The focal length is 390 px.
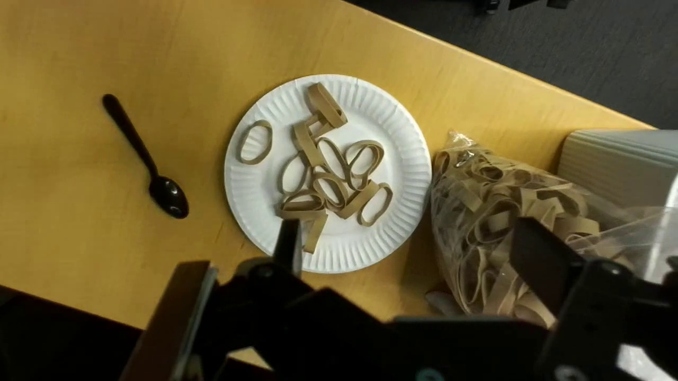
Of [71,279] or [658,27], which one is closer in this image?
[71,279]

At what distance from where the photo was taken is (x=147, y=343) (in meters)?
0.09

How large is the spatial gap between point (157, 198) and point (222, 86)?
148mm

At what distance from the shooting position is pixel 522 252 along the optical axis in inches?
6.11

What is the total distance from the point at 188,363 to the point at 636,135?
420mm

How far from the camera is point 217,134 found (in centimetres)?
42.8

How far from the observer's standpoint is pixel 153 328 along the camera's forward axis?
0.297ft

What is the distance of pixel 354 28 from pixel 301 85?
0.258 ft

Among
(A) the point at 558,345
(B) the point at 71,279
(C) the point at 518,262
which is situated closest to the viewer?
(A) the point at 558,345

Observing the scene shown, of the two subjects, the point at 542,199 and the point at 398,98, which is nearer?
the point at 542,199

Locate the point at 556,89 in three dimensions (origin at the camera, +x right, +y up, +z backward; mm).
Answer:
(229, 107, -409)

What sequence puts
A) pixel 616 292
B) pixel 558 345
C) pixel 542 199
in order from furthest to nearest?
pixel 542 199, pixel 616 292, pixel 558 345

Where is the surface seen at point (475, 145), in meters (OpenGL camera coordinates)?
(0.151, 0.049, -0.426)

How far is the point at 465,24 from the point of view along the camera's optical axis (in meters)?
1.07

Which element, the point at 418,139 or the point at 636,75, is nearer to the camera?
the point at 418,139

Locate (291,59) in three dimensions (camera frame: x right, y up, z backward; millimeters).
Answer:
(-49, 137, -404)

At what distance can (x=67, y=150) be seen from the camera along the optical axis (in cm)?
43.6

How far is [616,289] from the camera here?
0.348ft

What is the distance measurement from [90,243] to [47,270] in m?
0.07

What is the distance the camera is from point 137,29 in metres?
0.40

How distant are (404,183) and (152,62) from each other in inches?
11.71

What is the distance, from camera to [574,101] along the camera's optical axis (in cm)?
41.1

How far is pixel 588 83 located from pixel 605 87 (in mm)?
52
